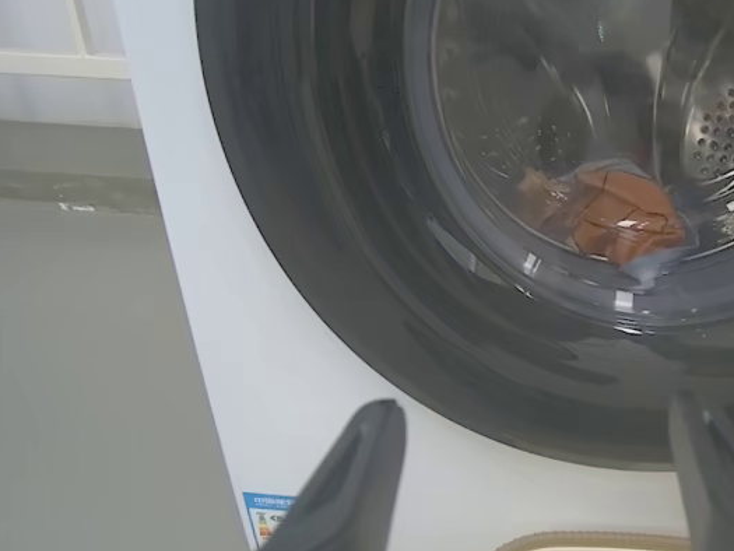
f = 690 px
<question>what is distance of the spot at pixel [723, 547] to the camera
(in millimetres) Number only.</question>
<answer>68</answer>
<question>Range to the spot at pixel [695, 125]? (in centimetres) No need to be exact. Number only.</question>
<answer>43</answer>
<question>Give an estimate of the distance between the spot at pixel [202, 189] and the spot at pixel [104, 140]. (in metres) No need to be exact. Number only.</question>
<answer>1.04</answer>
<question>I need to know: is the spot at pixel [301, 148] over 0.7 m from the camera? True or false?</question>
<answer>False</answer>
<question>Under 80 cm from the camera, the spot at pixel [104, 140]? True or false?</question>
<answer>False</answer>
